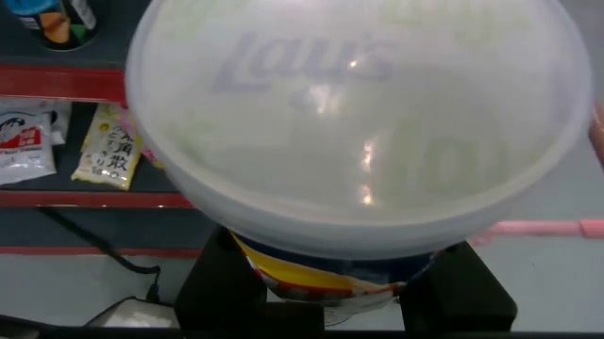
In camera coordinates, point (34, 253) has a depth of 42.2 inches.
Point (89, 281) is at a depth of 42.4 inches.
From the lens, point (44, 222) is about 42.3 inches away.
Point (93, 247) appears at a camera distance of 41.8 inches.
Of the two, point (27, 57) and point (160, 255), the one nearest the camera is point (27, 57).
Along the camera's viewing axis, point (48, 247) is 41.4 inches out.
